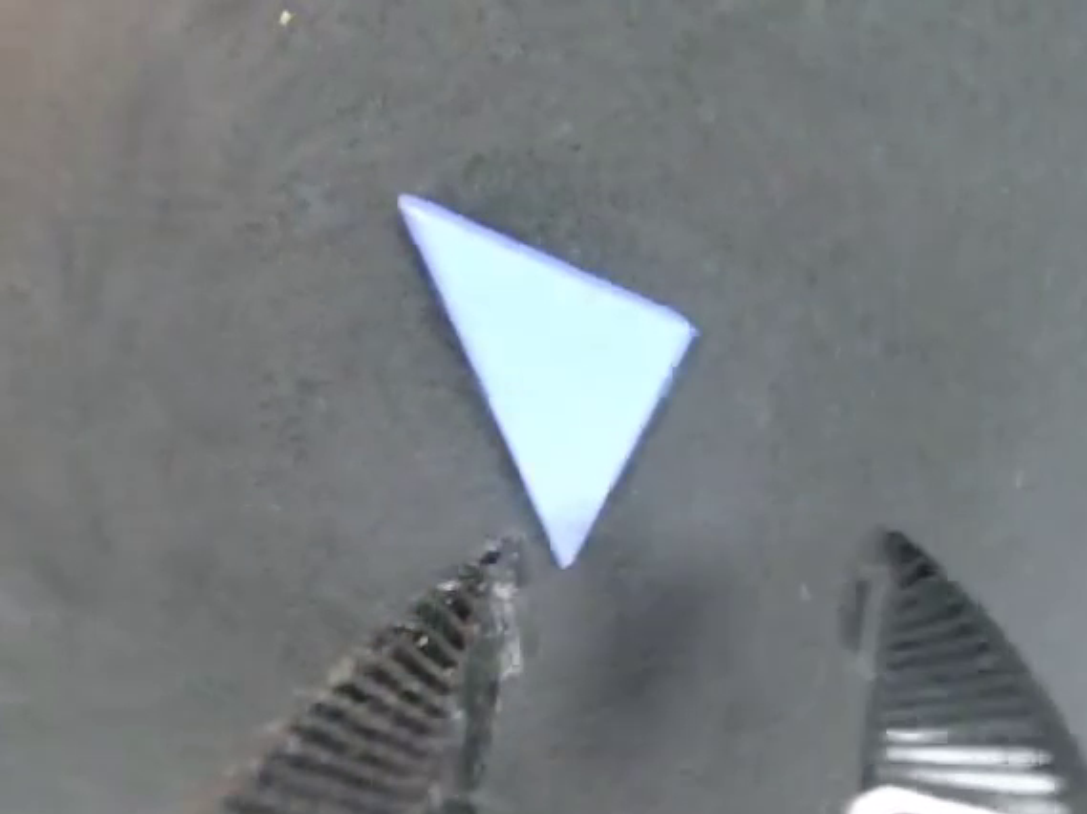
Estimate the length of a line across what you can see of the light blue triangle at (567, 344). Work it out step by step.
Actual span: about 3.3 cm
Endpoints: (481, 383), (658, 304)
Span in the image = sqrt((658 - 481)^2 + (383 - 304)^2) = 194 px
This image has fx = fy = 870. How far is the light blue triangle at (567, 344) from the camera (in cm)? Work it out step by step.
Distance from the camera = focal length * actual span / span in the image = 870 * 3.3 / 194 = 14.8 cm
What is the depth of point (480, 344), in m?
0.14
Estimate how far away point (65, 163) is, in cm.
12.0
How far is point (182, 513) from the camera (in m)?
0.15
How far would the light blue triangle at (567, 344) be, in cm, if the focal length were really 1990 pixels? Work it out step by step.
Distance from the camera = focal length * actual span / span in the image = 1990 * 3.3 / 194 = 33.9 cm
